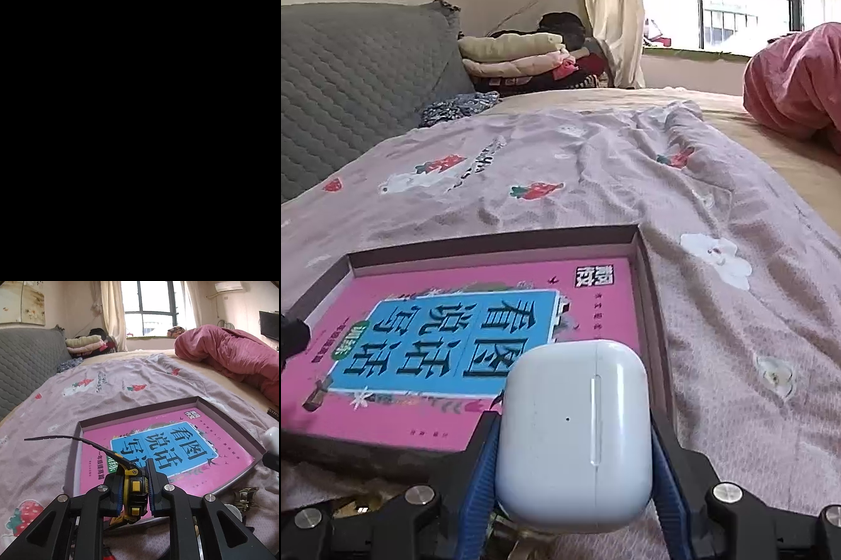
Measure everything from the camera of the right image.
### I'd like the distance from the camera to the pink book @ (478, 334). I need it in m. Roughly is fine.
0.27 meters

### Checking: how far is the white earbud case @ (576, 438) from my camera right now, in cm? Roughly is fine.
10 centimeters

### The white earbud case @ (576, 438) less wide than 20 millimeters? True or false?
false

